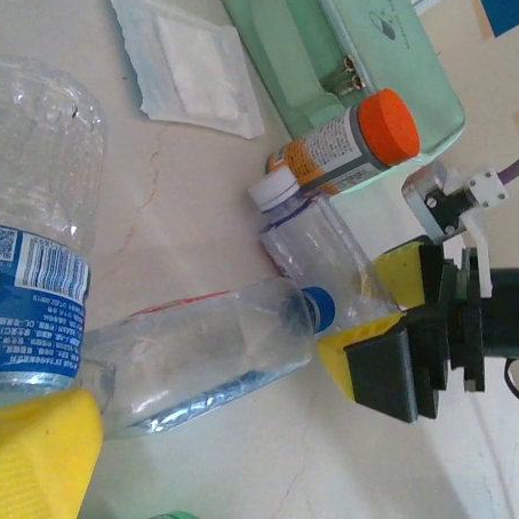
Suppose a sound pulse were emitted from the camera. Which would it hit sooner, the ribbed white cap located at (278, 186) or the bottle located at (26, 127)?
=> the bottle
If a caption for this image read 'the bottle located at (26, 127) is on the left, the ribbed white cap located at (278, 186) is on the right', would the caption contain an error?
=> no
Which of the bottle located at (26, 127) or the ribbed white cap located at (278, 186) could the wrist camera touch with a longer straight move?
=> the ribbed white cap
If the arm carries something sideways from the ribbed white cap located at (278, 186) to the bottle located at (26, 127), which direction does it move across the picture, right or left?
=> left
